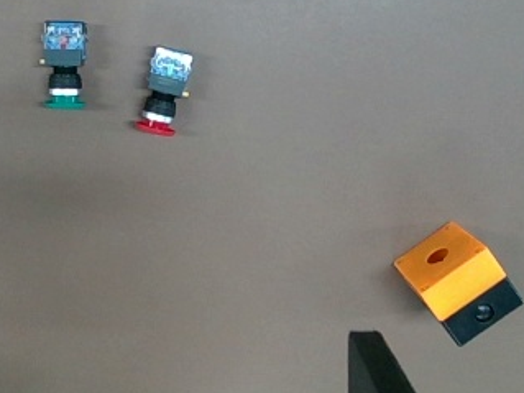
The span of the orange-capped switch from edge to edge is 0.07m.
